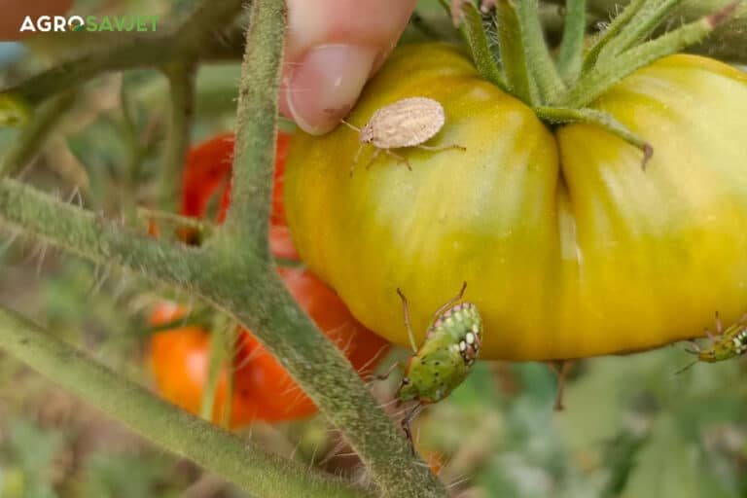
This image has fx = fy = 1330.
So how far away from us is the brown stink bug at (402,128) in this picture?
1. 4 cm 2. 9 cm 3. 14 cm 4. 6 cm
3. 14 cm
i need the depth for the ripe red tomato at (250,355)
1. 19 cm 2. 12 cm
1. 19 cm
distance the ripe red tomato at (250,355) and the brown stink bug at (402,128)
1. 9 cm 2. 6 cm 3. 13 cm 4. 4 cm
2. 6 cm
